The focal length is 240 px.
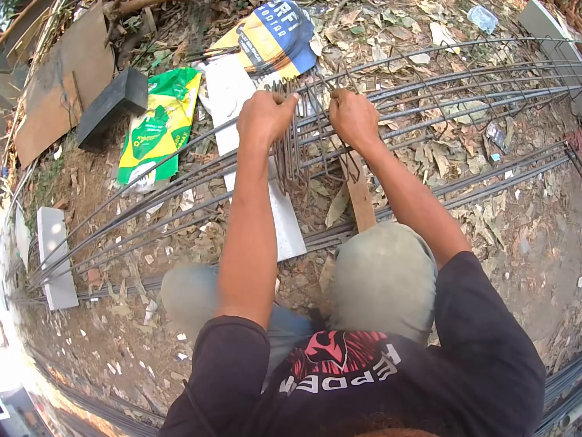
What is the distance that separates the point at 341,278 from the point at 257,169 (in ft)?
0.59

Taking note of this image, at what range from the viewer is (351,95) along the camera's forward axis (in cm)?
38.0

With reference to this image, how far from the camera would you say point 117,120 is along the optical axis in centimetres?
83.3

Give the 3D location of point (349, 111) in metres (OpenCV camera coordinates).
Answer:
(0.104, -0.191, 0.388)

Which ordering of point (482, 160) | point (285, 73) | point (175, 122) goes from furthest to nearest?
1. point (175, 122)
2. point (285, 73)
3. point (482, 160)

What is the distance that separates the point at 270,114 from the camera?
1.063 feet

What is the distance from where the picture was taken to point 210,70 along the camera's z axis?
0.57 metres

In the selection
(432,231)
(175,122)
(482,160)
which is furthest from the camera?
(175,122)

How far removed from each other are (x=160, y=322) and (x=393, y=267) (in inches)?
34.98

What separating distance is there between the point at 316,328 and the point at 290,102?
0.45 m

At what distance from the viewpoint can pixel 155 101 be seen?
77.2 centimetres

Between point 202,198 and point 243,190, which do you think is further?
point 202,198

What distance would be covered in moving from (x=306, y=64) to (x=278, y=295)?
2.407ft

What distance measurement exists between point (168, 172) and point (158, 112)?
12.64 inches

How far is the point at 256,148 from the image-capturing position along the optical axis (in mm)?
317

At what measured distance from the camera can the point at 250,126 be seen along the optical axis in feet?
1.07

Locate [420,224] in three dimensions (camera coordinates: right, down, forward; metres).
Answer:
(0.191, 0.009, 0.318)

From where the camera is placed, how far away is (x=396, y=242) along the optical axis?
25.6 cm

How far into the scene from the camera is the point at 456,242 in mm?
288

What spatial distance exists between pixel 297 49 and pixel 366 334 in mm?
821

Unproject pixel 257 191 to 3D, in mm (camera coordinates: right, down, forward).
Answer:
(-46, -37, 331)

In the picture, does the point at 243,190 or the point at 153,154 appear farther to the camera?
the point at 153,154

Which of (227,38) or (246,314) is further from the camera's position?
(227,38)
